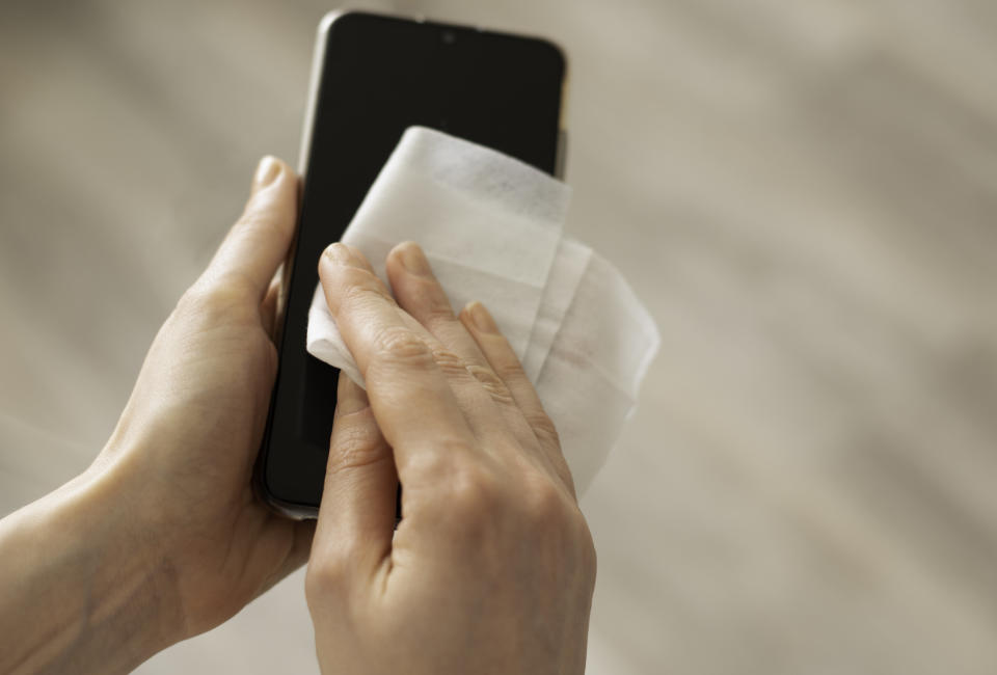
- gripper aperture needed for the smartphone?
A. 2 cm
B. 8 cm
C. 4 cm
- B
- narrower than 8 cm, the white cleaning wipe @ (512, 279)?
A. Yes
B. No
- B
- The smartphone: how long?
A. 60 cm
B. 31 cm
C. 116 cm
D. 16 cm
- D
